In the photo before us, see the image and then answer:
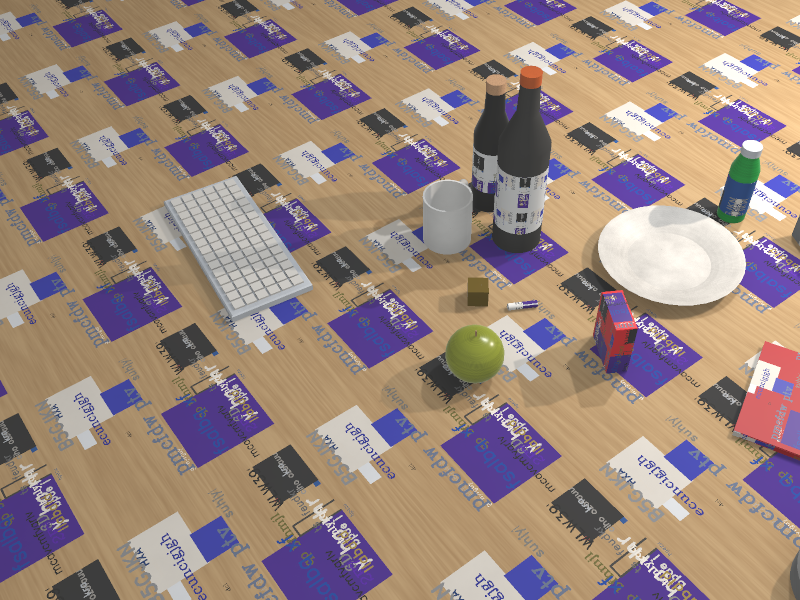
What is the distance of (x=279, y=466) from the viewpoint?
1.15m

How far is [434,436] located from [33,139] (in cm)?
97.2

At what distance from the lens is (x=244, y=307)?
131.7cm

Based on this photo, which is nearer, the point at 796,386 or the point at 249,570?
the point at 249,570

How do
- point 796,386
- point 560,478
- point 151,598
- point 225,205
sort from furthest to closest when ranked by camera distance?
point 225,205 > point 796,386 > point 560,478 > point 151,598

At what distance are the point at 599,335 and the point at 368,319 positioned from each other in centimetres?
33.0

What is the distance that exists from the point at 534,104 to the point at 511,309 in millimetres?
294

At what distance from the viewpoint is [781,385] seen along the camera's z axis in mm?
1202

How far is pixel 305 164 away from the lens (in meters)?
1.57

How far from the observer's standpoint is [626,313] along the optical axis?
1188 millimetres

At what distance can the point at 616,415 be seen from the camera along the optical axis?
118.6 centimetres

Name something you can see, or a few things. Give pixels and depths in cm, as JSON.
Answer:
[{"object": "bottle", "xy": [740, 183], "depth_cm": 137.9}, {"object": "plate", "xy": [671, 255], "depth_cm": 138.4}]

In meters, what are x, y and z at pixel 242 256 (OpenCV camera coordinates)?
(-0.243, -0.067, 1.387)

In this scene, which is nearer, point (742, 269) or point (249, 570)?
point (249, 570)

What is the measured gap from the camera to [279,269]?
4.479ft

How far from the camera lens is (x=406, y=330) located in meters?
1.30

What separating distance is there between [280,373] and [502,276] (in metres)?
0.37

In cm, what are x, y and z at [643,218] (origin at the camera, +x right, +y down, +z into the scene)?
(38.7, -13.0, 142.8)
